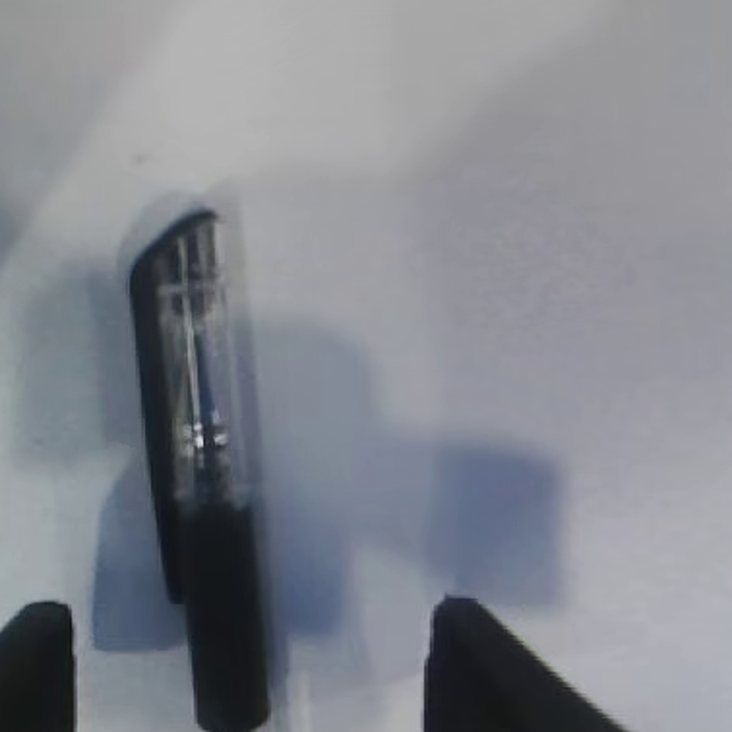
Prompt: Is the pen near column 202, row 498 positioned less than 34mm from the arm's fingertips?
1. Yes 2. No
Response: 1. Yes

